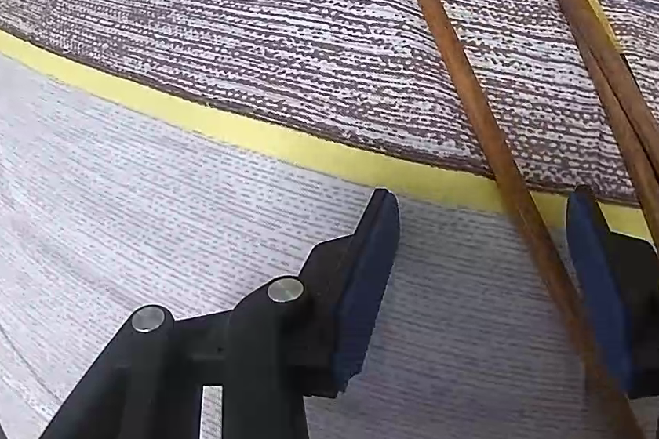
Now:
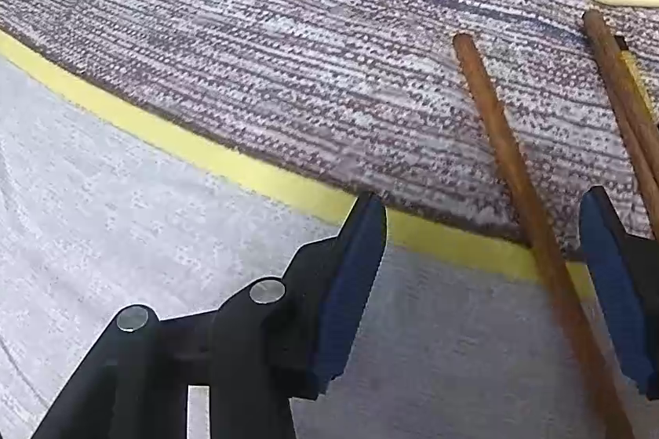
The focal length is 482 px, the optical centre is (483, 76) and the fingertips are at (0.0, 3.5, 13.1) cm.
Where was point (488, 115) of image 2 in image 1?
[449, 54]
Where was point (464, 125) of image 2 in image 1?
[425, 65]
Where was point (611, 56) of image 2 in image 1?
out of view
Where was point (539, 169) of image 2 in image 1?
[501, 103]
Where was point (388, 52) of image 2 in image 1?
[351, 4]
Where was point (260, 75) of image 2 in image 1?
[231, 35]
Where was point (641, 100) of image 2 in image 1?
[604, 33]
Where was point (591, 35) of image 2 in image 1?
out of view
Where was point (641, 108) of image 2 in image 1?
[604, 41]
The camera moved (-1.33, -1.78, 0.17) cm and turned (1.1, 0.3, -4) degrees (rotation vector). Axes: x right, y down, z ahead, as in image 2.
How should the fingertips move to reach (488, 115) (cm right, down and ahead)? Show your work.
In image 1: (449, 54)
Lens distortion: small
Corrected for the turn = (449, 54) rotated by (-1.1, -0.3, 4) degrees = (448, 61)
Shift in y = 61 - 115 = -54 px
Pixels from centre = 61 - 76 = -15 px
Depth = (focal length * move down - pixels from centre * move ahead) / shift = (482 * (-1.78) - (-15) * 0.17) / (-54) = (-857.96 - (-2.55)) / (-54) = -855.41 / (-54) = 15.8 cm
Right of the camera = (x - centre x) * depth / focal length = (488 - 483) * 15.8 / 482 = 0.2 cm
Down from the camera = (y - centre y) * depth / focal length = (115 - 76) * 15.8 / 482 = 1.3 cm
Offset = (right, down, depth) - fingertips = (0.2, 1.3, 15.8) - (0.0, 3.5, 13.1) = (0.2, -2.2, 2.7) cm
If I closed now, would that point be between the fingertips? no
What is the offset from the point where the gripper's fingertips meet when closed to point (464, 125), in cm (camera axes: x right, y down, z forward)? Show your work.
In image 1: (425, 65)
Lens distortion: small
Corrected for the turn = (425, 65) rotated by (-1.1, -0.3, 4) degrees = (423, 70)
Shift in y = 70 - 125 = -55 px
Pixels from centre = 70 - 76 = -6 px
Depth = (focal length * move down - pixels from centre * move ahead) / shift = (482 * (-1.78) - (-6) * 0.17) / (-55) = (-857.96 - (-1.02)) / (-55) = -856.94 / (-55) = 15.6 cm
Right of the camera = (x - centre x) * depth / focal length = (464 - 483) * 15.6 / 482 = -0.6 cm
Down from the camera = (y - centre y) * depth / focal length = (125 - 76) * 15.6 / 482 = 1.6 cm
Offset = (right, down, depth) - fingertips = (-0.6, 1.6, 15.6) - (0.0, 3.5, 13.1) = (-0.6, -1.9, 2.5) cm
If I closed now, would that point be between the fingertips? no
